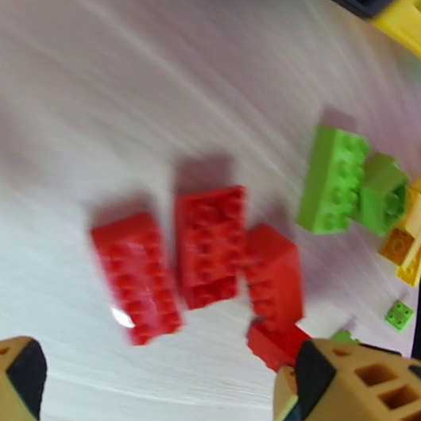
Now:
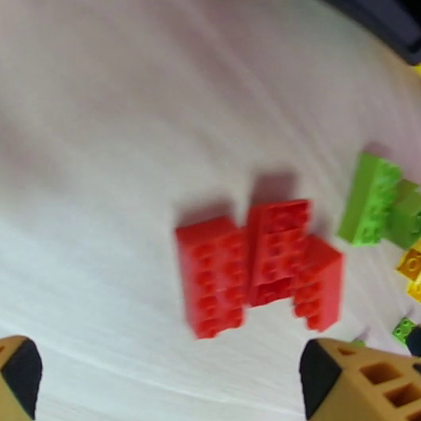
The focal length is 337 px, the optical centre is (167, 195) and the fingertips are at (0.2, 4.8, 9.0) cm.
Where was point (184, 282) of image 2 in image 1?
[108, 286]
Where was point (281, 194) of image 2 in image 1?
[214, 182]
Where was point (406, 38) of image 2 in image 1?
out of view
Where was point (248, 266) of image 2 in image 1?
[175, 266]
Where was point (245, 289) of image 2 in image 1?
[174, 292]
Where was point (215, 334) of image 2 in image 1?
[148, 340]
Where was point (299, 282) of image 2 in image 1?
[245, 280]
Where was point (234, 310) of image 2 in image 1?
[166, 315]
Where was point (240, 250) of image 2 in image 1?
[158, 250]
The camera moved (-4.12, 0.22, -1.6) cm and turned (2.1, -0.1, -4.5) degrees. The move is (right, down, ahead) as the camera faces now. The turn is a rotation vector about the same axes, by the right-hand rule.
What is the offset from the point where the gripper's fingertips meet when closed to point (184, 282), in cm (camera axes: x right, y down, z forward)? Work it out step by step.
Same point in image 1: (108, 286)
Lens distortion: small
With the camera's turn undone = (108, 286) rotated by (-2.1, 0.1, 4.5) degrees = (100, 294)
Shift in x = 100 - 184 = -84 px
Pixels from centre = 100 - 167 = -67 px
Depth = (focal length * move right - pixels from centre * move ahead) / shift = (337 * (-4.12) - (-67) * (-1.6)) / (-84) = (-1388.44 - 107.2) / (-84) = -1495.64 / (-84) = 17.8 cm
Right of the camera: about 1.0 cm
Down from the camera: about 4.8 cm
Offset = (right, down, depth) - fingertips = (1.0, 4.8, 17.8) - (0.2, 4.8, 9.0) = (0.8, 0.0, 8.8) cm
Would the fingertips close on that exact spot? no
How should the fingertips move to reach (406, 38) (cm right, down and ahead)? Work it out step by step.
Same point in image 1: out of view, so can't triangulate
Depth by eye: about 13.7 cm
Right of the camera: about 14.0 cm
Down from the camera: about -9.1 cm
Offset = (right, down, depth) - fingertips = (14.0, -9.1, 13.7) - (0.2, 4.8, 9.0) = (13.8, -13.9, 4.7) cm
Would the fingertips close on that exact spot? no
